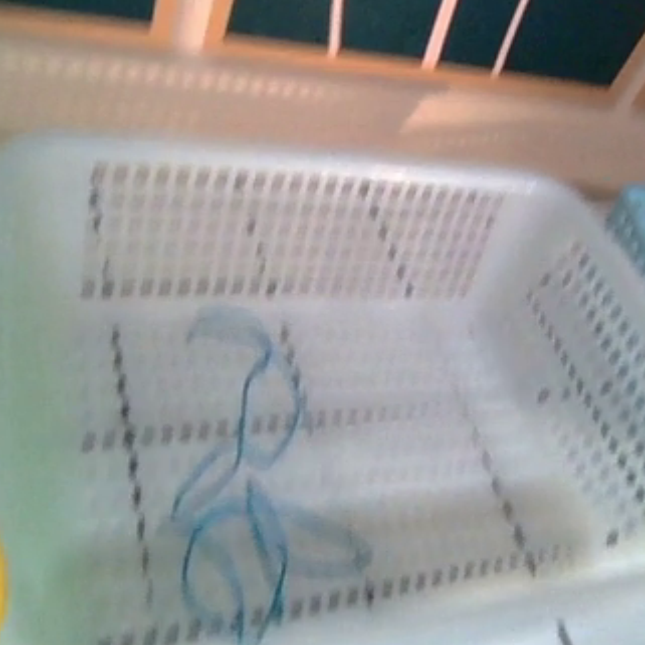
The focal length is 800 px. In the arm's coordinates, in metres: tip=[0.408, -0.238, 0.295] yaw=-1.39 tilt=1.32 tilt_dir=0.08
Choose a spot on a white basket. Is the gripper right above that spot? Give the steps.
White basket: pixel (491, 441)
Going straight down, the gripper lands: below the picture
Error right in the picture ≈ 0.168 m
Error up in the picture ≈ 0.240 m
Picture right, in the arm's axes = (cos(yaw), sin(yaw)) = (cos(-1.39), sin(-1.39)) = (0.180, -0.984)
Picture up, in the arm's axes = (-sin(yaw), cos(yaw)) = (0.984, 0.180)
Move = error right * picture right + error up * picture up = 0.168 * (0.180, -0.984) + 0.240 * (0.984, 0.180) = (0.266, -0.122) m
Target = tip + move = (0.408, -0.238) + (0.266, -0.122) = (0.674, -0.360) m
Length of the move = sqrt(0.266^2 + (-0.122)^2) = 0.293 m
Lined up (within 0.02 m)? 0.293 >= 0.02, so no
